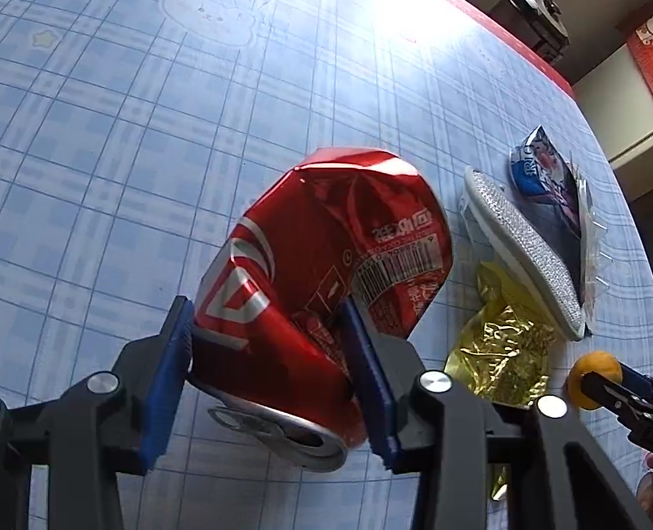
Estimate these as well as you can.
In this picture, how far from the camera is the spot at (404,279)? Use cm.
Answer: 12.0cm.
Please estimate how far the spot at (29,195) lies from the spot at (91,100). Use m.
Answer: 0.060m.
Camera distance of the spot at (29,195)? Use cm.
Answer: 13.8cm.
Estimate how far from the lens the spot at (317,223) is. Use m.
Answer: 0.108m.
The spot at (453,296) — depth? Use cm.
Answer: 24.5cm.
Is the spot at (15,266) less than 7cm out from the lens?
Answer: No.
